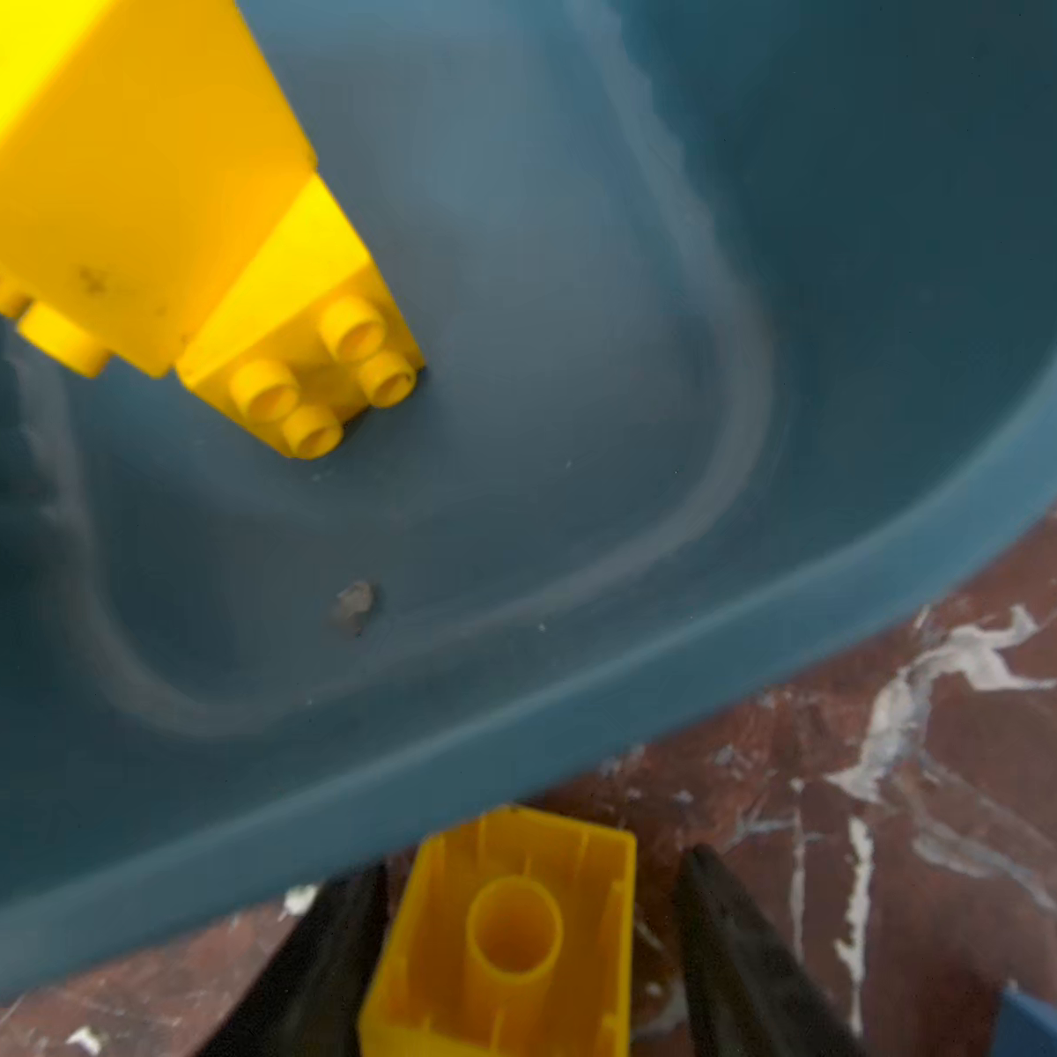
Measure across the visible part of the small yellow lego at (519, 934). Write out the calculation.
Actual size ≈ 3.2 cm
Edges: (391, 929), (631, 939)
Size in the image = √((631 − 391)² + (939 − 929)²) = 240 px
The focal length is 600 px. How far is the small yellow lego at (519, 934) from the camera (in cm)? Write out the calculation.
Distance = focal length × actual size ÷ size in the image = 600 × 3.2 ÷ 240 = 8.0 cm
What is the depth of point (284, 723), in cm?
10.0
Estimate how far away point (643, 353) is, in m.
0.111
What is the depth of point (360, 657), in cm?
10.4
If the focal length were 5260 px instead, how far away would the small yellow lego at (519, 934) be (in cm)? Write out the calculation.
Distance = focal length × actual size ÷ size in the image = 5260 × 3.2 ÷ 240 = 70.1 cm
